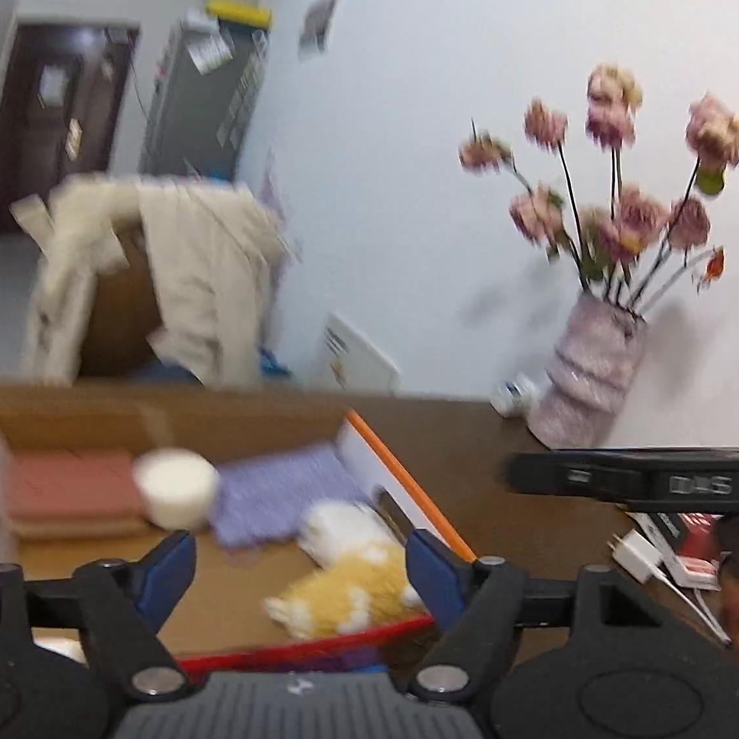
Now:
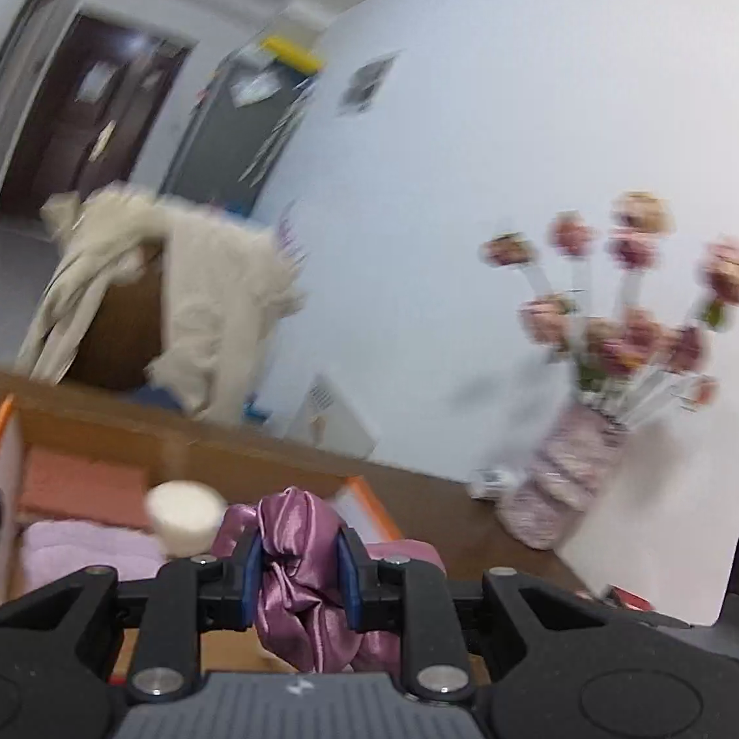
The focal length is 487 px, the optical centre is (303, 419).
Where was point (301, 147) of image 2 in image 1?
[268, 98]
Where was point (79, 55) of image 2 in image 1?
[29, 63]
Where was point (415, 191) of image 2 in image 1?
[387, 116]
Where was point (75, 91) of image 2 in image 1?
[36, 97]
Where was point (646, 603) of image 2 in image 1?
hidden
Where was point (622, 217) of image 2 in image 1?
[590, 96]
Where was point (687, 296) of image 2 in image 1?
[687, 166]
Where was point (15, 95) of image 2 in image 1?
out of view
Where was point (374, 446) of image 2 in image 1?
[396, 379]
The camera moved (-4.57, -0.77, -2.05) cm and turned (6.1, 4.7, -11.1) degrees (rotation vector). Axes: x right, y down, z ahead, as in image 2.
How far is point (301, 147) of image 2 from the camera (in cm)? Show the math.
Same point in image 1: (268, 98)
Lens distortion: too large to triangulate
Estimated depth ≈ 233.2 cm
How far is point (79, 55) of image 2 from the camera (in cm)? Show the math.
Same point in image 1: (29, 63)
Lens distortion: too large to triangulate
Estimated depth ≈ 303.7 cm
